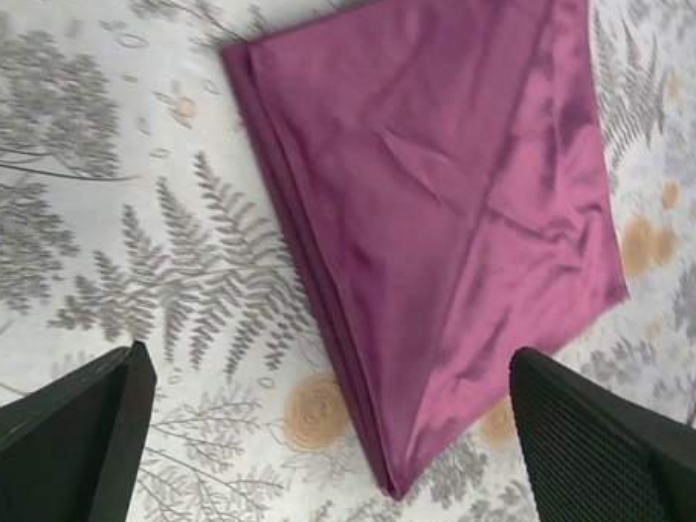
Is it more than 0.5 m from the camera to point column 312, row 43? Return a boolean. False
